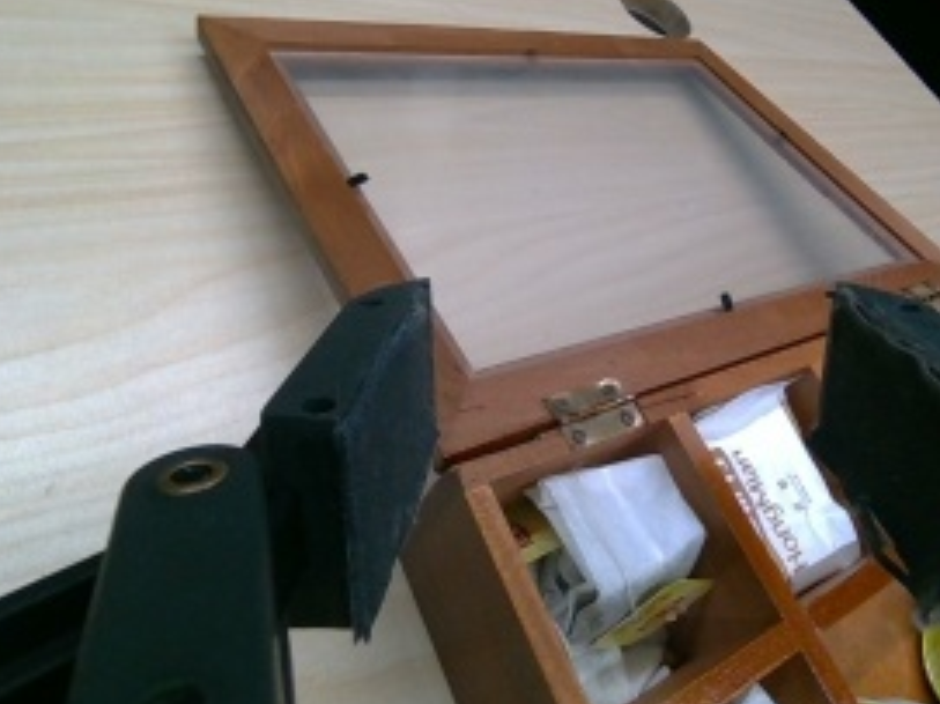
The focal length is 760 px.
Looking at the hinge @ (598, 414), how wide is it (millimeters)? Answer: roughly 15 millimeters
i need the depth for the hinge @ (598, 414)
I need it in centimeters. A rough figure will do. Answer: roughly 19 centimeters
